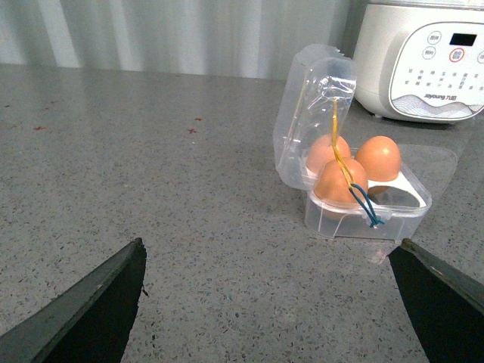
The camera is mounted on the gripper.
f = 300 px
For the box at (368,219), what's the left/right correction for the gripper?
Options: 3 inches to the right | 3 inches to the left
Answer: 3 inches to the right
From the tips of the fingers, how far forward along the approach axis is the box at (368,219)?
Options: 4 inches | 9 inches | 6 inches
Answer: 4 inches
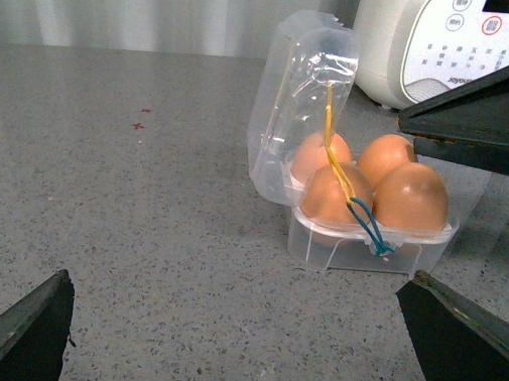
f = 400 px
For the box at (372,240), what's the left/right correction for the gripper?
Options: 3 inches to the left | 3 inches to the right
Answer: 3 inches to the right
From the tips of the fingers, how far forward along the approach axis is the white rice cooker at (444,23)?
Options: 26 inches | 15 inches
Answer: 15 inches
